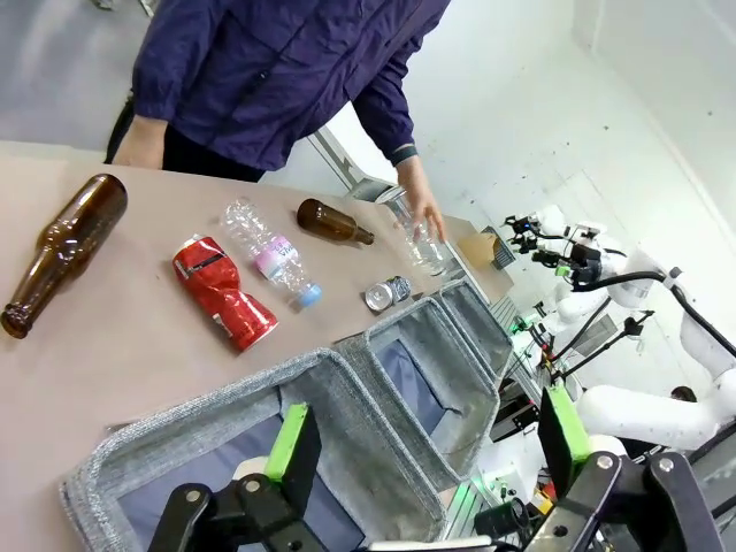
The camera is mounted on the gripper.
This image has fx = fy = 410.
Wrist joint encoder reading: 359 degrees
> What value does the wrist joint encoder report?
The wrist joint encoder reports 359 degrees.
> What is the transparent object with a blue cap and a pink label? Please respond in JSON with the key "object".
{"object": "plastic bottle"}
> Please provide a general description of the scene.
A person in a dark purple jacket stands at a table on which bottles and cans are laid out, reaching toward one of the items. Grey fabric bins are lined up along the near side of the table, and the jaws of a gripper are visible at the bottom of the view. White robotic arms stand in the background on the right.
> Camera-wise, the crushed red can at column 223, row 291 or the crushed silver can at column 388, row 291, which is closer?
crushed red can
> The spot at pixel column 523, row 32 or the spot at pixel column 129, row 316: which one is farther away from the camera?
spot at pixel column 523, row 32
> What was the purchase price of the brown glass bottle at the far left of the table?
The purchase price of the bottle cannot be determined from the photo.
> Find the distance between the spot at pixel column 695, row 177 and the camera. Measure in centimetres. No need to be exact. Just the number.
281
